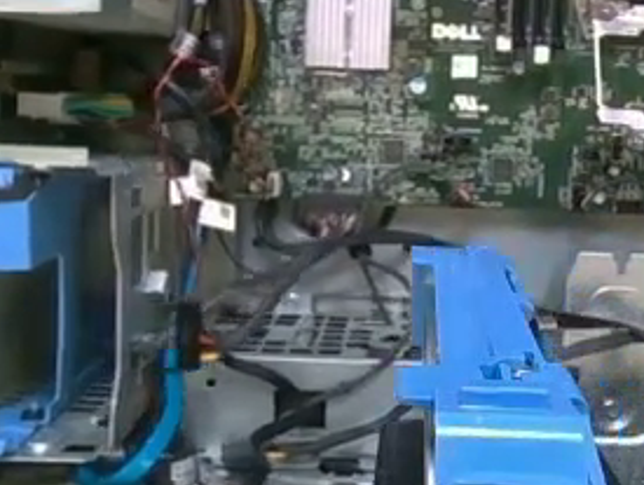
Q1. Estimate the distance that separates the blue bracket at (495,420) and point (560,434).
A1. 0.009 m

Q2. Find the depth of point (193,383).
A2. Depth: 0.439 m.

